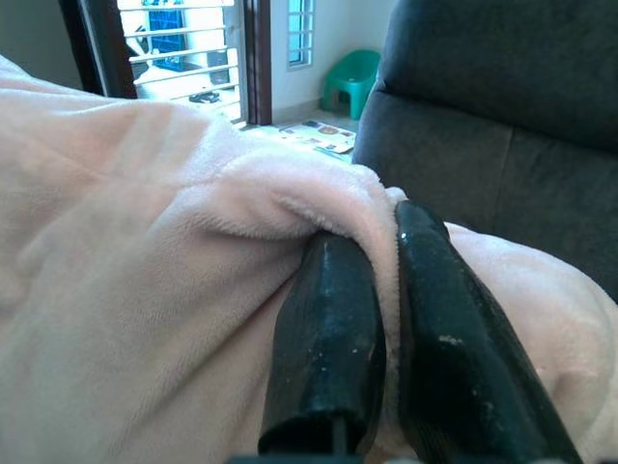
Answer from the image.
- What's the straight distance from the surface at (173, 435) over to the pink fleece seen at (145, 290)? Answer in cm.
= 3.1
- What's the straight distance from the surface at (391, 326) over to the surface at (397, 61)? Answer in cm.
= 68.8
- What's the straight distance from the surface at (69, 287) over to the surface at (36, 105)? Answer in cm.
= 6.5
- What's the straight distance from the surface at (446, 181) over to the surface at (184, 288)? Answer in cm.
= 60.3
- How far does the surface at (36, 105) lie from the point of view of this shot? Answer in cm.
= 12.4
- How much distance separates the camera from the pink fleece seen at (145, 290)? Answer in cm.
= 8.7
- Which is more close to camera, the surface at (173, 435) or the surface at (446, 181)?
= surface at (173, 435)
- 40 centimetres: is the surface at (397, 61) farther than that from the camera? (Y/N)
= Y.
